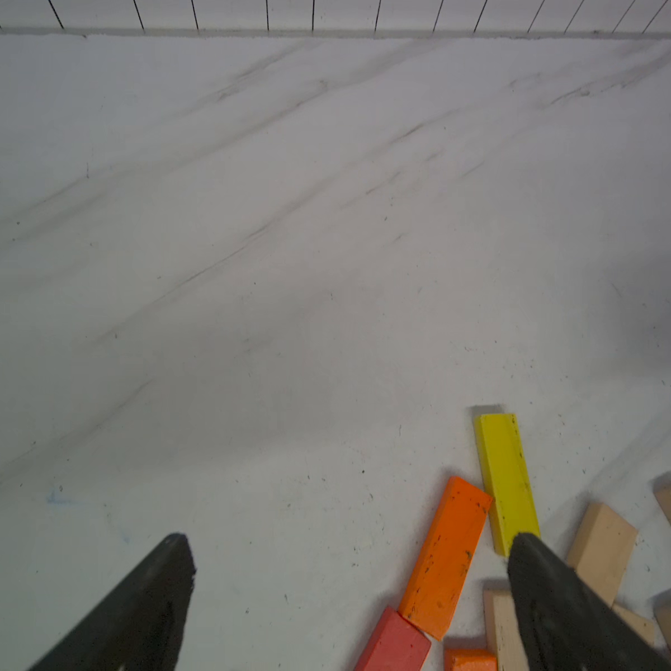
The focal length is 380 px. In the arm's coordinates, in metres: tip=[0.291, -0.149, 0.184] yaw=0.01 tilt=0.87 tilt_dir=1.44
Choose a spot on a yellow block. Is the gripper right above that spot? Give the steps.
Yellow block: at (505, 482)
Where the gripper would land: (298, 519)
Error right in the picture ~ 0.142 m
Error up in the picture ~ 0.023 m
Picture right, in the arm's axes = (cos(yaw), sin(yaw)) = (cos(0.01), sin(0.01)) = (1.000, 0.010)
Picture up, in the arm's axes = (-sin(yaw), cos(yaw)) = (-0.010, 1.000)
Move = error right * picture right + error up * picture up = 0.142 * (1.000, 0.010) + 0.023 * (-0.010, 1.000) = (0.142, 0.024) m
Goal = tip + move = (0.291, -0.149) + (0.142, 0.024) = (0.433, -0.125) m
Distance to move = sqrt(0.142**2 + 0.024**2) = 0.144 m
Lined up (within 0.02 m)? 0.144 >= 0.02, so no
